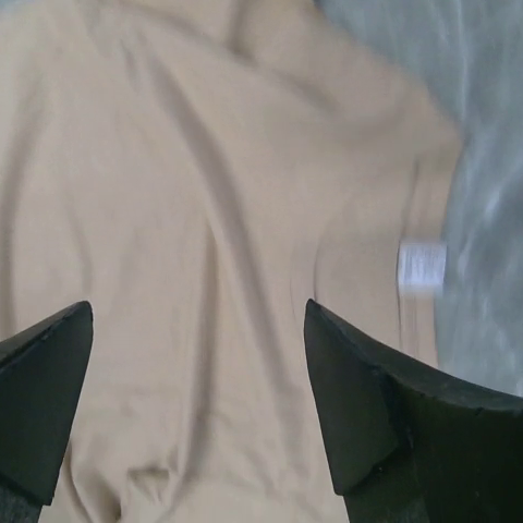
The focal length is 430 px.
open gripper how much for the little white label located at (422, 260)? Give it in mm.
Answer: 31 mm
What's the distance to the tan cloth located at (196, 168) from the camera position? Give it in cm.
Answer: 32.4 cm
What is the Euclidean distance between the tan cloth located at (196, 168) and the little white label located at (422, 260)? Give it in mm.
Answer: 176 mm
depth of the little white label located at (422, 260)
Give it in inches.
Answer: 11.8 in
